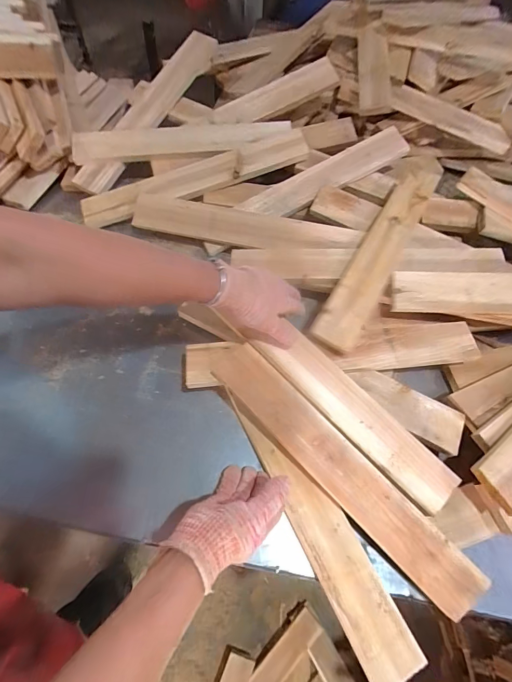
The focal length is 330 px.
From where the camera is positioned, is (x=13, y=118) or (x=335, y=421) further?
(x=13, y=118)

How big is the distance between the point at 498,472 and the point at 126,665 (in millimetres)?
464

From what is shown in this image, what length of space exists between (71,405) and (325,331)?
0.424 metres

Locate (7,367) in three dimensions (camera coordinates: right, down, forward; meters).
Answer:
(-0.420, 0.045, 0.551)

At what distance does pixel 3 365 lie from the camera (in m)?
0.554

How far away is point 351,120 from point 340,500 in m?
0.840

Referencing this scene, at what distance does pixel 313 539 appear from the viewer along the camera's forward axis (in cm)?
43.9

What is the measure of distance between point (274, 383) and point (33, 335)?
443 mm

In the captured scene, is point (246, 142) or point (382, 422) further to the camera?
point (246, 142)

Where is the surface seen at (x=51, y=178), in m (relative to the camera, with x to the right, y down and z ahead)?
(-0.483, -0.385, 0.772)

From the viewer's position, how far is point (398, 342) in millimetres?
543

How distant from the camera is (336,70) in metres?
0.775

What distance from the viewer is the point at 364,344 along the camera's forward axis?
538mm

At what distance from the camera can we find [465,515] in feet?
1.510

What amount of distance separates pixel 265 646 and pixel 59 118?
1497mm

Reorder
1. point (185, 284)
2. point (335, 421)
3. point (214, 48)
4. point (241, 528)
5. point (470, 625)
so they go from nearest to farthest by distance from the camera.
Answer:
point (241, 528) < point (185, 284) < point (335, 421) < point (470, 625) < point (214, 48)

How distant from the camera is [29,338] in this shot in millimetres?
581

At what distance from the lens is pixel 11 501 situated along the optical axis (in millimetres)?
464

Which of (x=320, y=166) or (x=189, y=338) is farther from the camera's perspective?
(x=320, y=166)

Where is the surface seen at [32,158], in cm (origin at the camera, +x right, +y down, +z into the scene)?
(-47.8, -39.2, 69.9)

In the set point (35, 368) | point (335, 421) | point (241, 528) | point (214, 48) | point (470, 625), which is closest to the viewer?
point (241, 528)

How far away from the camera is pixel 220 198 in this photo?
72.4cm

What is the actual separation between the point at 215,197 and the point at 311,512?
2.101 ft
